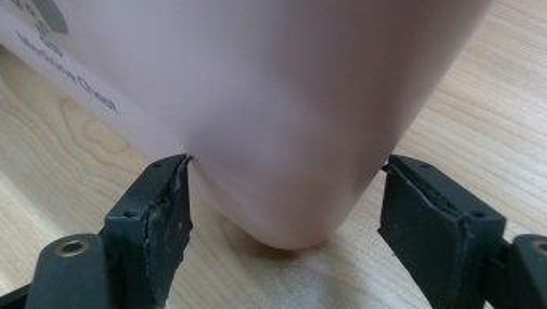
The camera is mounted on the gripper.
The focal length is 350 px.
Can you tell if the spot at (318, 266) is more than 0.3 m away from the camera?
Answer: No
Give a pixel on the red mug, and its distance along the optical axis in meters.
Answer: Not in this picture
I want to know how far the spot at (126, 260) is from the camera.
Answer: 0.063 m
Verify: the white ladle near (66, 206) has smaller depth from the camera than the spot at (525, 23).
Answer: No white ladle visible
